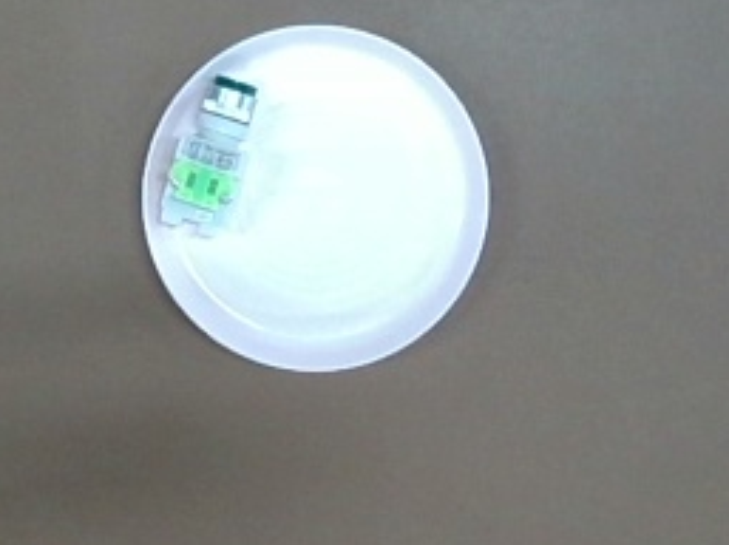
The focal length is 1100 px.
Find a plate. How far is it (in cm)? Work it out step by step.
Position in the image: (350, 239)
Endpoints: (314, 26), (314, 370)
Size in pixels = 370 − 26 = 344 px
Actual size ≈ 18.4 cm
Distance = focal length × actual size ÷ size in pixels = 1100 × 18.4 ÷ 344 = 58.8 cm
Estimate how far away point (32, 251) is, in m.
0.61
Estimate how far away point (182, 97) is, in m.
0.58
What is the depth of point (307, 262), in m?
0.60
